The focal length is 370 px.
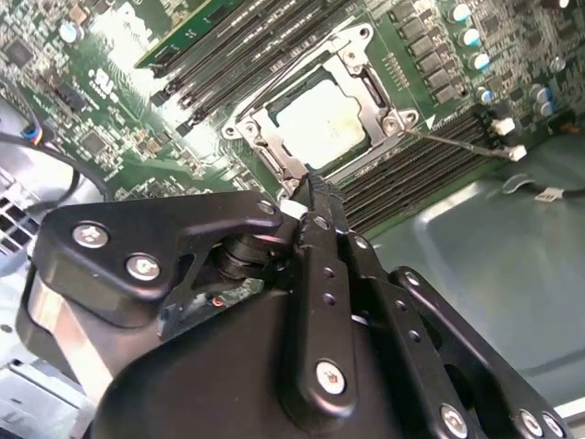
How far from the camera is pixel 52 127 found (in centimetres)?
22.1

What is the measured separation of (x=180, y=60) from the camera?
19.9cm

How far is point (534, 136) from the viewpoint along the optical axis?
8.90 inches

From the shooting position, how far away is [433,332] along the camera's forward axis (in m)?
0.10

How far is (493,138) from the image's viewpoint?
21.7cm

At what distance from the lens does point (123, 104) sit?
8.46 inches

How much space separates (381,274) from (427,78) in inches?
5.65

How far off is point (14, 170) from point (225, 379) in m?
0.27

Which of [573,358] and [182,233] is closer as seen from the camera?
[182,233]

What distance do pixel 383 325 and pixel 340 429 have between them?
0.099 feet

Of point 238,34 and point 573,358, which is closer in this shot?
point 573,358

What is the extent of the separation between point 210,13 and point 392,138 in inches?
4.83

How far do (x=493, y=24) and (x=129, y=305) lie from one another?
0.22 meters

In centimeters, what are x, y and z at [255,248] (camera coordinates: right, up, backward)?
(-1.1, -0.8, -10.8)

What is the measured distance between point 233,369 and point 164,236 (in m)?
0.03

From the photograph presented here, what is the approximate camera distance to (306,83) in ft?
0.67

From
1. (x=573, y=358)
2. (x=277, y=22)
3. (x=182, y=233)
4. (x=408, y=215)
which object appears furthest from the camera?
(x=408, y=215)

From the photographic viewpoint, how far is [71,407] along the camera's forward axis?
228 mm

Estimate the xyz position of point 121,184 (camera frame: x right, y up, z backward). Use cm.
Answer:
(-11.3, 2.3, -24.1)

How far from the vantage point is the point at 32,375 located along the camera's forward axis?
21.3cm

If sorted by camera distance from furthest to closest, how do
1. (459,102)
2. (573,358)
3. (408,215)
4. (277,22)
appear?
(408,215) → (459,102) → (277,22) → (573,358)

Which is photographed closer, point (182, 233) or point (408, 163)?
point (182, 233)

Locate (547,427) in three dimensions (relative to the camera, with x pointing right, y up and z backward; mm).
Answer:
(56, -45, -79)
